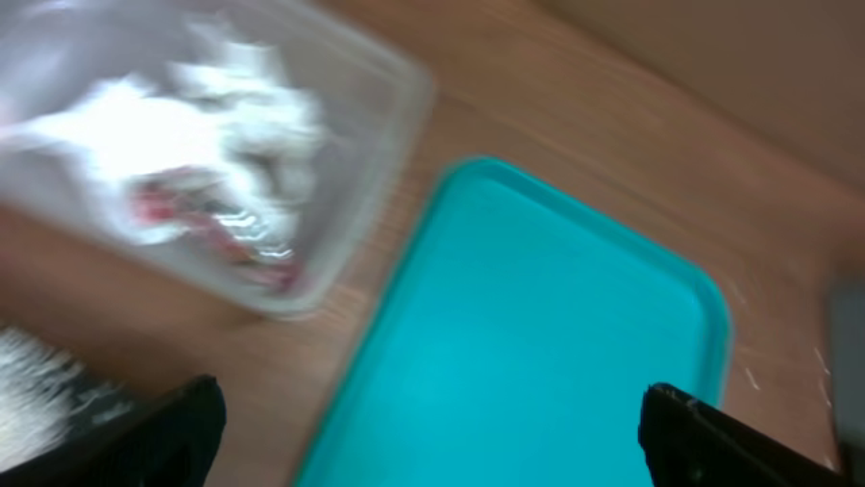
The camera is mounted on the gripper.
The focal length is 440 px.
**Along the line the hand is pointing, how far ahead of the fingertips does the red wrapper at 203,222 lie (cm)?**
around 19.8 cm

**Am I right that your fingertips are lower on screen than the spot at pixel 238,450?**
no

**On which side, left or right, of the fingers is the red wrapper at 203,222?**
left

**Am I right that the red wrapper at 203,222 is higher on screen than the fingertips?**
yes

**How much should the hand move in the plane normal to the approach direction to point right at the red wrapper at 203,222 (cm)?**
left by 15.4 cm and down by 4.3 cm

